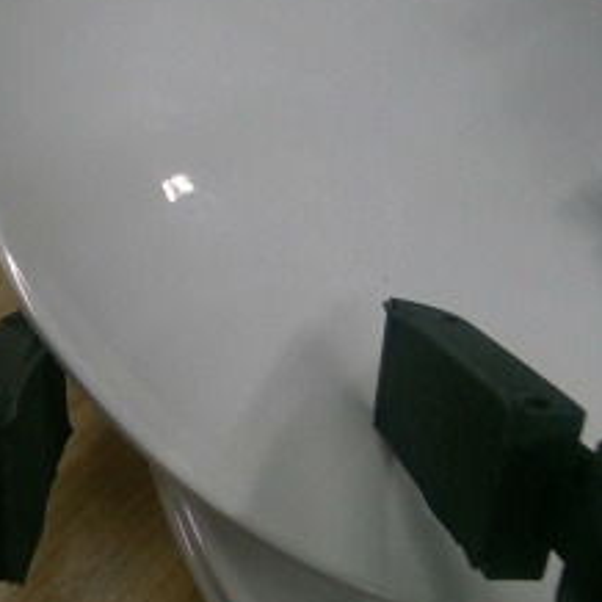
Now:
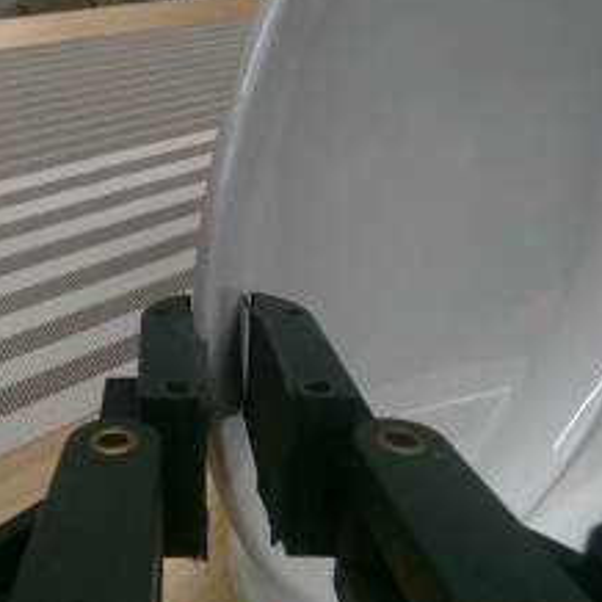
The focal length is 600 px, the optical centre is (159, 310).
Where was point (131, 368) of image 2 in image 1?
[1, 149]
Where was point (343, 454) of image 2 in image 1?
on the gripper
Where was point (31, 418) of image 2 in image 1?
out of view
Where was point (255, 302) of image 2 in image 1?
on the gripper
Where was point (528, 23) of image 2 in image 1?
out of view
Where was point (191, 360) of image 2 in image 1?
on the gripper
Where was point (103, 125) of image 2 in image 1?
out of view
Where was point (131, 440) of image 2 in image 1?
on the gripper
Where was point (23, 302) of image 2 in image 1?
out of view
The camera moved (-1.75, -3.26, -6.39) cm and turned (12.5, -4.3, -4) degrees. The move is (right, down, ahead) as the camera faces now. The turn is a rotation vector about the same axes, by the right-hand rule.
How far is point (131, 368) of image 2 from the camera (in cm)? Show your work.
Match in image 1: (1, 149)
Lens distortion: small
Corrected for the turn = (1, 149) rotated by (-12.5, 4.3, 4) degrees = (60, 277)
Parallax in y = 277 − 368 = -91 px
Pixels from centre = 277 − 310 = -33 px
Depth = (focal length × move down − pixels from centre × move ahead) ÷ parallax = (600 × (-3.26) − (-33) × (-6.39)) ÷ (-91) = (-1956 − 210.87) ÷ (-91) = -2166.87 ÷ (-91) = 23.8 cm
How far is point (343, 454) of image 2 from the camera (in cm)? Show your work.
Match in image 1: it moves with the camera, so can't triangulate
Depth ≈ 7.4 cm
